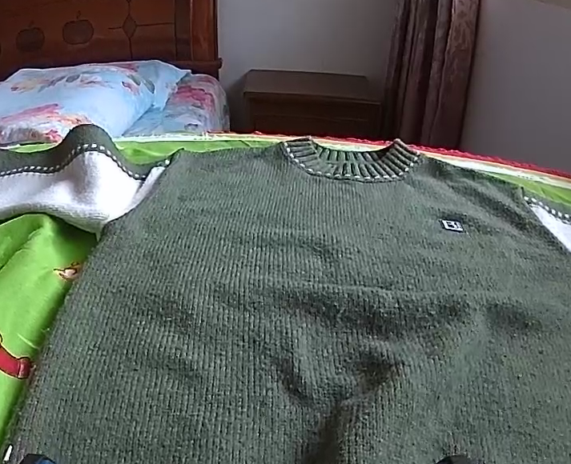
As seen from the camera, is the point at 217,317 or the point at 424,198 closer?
the point at 217,317

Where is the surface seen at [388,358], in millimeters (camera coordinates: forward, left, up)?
(243, -54, -63)

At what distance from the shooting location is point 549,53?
95.2cm

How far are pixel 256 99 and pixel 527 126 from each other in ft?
2.800

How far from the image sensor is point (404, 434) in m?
0.198

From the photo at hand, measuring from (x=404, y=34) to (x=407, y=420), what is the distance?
5.226 ft

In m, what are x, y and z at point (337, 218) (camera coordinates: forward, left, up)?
(0.374, -0.040, 0.010)

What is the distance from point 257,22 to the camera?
173.6 cm

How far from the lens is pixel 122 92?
3.757 feet

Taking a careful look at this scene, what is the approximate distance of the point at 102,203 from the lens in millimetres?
350

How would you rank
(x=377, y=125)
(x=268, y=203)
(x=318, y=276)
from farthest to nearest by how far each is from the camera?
(x=377, y=125), (x=268, y=203), (x=318, y=276)

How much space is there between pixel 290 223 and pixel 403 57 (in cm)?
140.9

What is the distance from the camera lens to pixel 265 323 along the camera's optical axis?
0.857 ft

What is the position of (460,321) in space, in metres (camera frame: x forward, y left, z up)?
(0.273, -0.104, -0.049)

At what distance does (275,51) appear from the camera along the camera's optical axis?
70.70 inches

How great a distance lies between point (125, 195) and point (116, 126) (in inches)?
32.20

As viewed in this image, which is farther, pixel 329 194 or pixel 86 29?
pixel 86 29

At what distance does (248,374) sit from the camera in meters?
0.228

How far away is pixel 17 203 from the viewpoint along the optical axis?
352 mm

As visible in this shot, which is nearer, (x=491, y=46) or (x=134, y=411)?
(x=134, y=411)

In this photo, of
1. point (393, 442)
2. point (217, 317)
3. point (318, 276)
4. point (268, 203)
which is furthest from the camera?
point (268, 203)

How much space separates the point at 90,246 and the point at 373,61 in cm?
167.4

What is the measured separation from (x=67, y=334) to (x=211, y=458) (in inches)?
4.25
